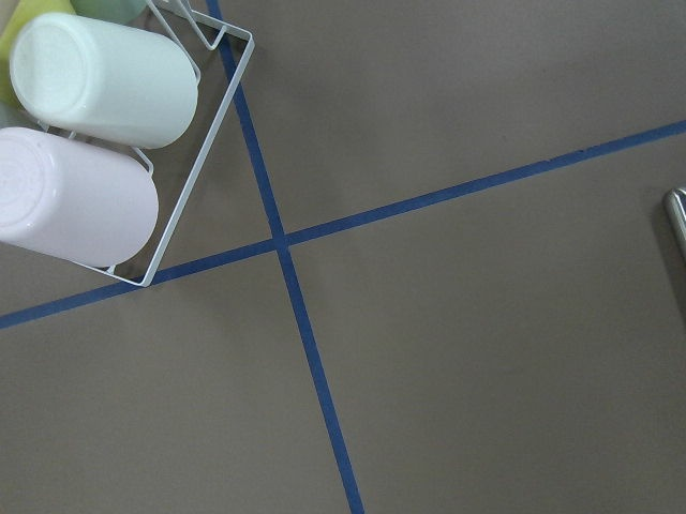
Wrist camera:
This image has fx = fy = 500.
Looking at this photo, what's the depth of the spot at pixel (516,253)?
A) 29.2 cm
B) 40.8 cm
B
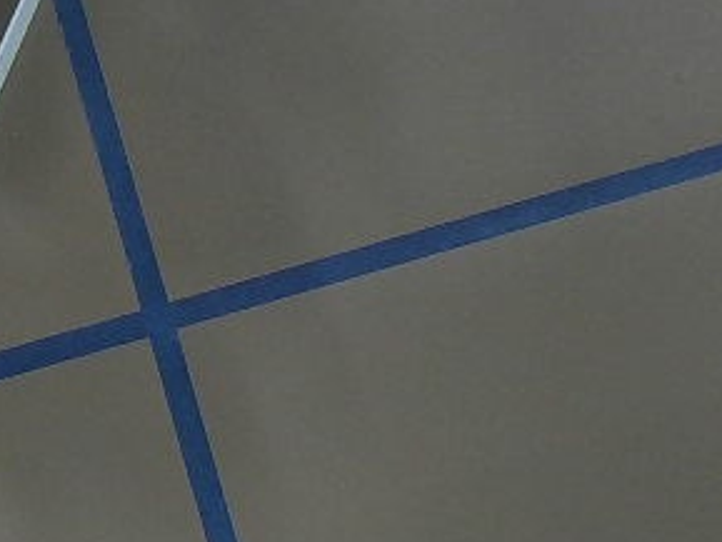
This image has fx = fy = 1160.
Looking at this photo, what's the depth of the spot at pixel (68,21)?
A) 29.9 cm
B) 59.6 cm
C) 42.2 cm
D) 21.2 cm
C
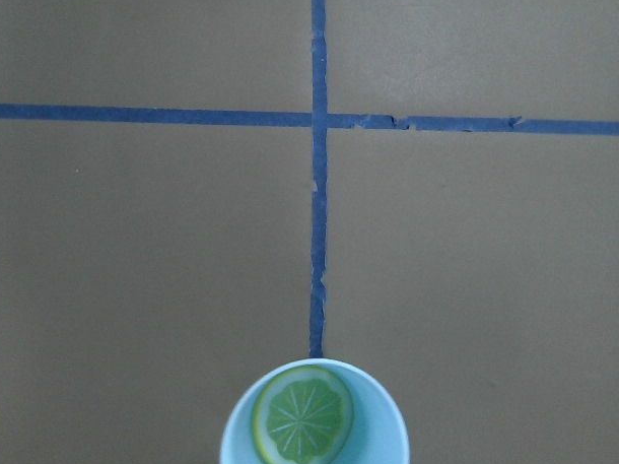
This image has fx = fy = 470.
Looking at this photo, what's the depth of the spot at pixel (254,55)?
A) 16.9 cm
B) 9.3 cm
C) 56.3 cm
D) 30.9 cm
D
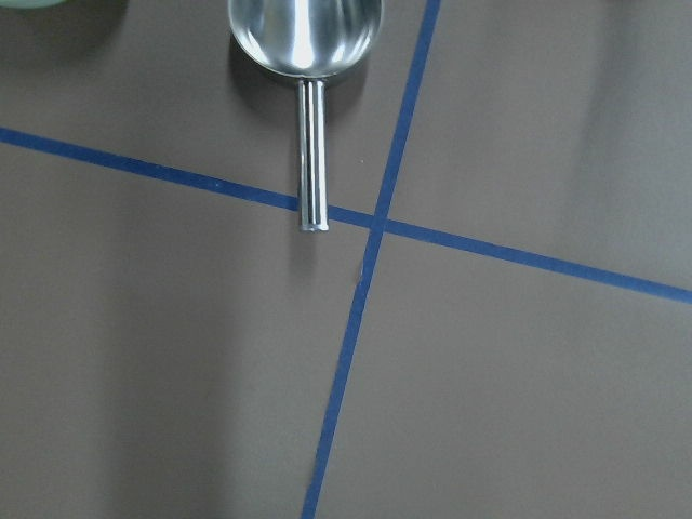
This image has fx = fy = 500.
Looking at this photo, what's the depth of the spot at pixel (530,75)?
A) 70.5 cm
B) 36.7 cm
B
